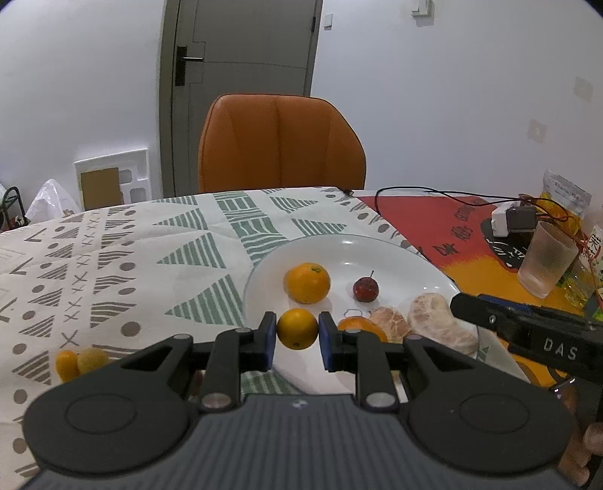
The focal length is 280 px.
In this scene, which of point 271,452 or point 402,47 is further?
point 402,47

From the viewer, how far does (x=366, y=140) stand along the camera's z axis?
3.886 feet

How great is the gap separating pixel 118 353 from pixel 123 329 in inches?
0.94

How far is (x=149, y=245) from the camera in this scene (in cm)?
30.6

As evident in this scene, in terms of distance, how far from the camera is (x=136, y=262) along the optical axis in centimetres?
27.9

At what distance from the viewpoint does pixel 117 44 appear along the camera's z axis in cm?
91.8

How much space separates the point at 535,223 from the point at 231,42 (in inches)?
61.97

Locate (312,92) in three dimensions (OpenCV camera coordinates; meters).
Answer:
(0.080, -0.965, 1.510)

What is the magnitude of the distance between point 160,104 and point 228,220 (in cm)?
131.7

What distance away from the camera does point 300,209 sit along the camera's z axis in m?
0.41

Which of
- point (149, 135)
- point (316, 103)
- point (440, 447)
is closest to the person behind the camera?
point (440, 447)

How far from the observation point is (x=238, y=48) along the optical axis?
1218mm

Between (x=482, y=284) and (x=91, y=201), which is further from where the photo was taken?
(x=91, y=201)

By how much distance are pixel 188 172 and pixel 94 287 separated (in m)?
1.44

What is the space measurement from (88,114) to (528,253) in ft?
6.00

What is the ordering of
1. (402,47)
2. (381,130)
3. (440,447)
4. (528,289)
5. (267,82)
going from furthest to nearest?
1. (267,82)
2. (381,130)
3. (402,47)
4. (528,289)
5. (440,447)

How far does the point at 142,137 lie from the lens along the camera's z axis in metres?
1.28

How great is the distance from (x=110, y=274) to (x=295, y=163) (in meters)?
0.60

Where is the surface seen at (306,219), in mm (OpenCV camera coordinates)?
(10, -45, 397)

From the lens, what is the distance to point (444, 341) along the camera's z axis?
7.78 inches

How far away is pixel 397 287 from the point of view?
0.28 metres

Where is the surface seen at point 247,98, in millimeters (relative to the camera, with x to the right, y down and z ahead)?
(-136, -398, 642)

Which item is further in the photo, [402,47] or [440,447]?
[402,47]
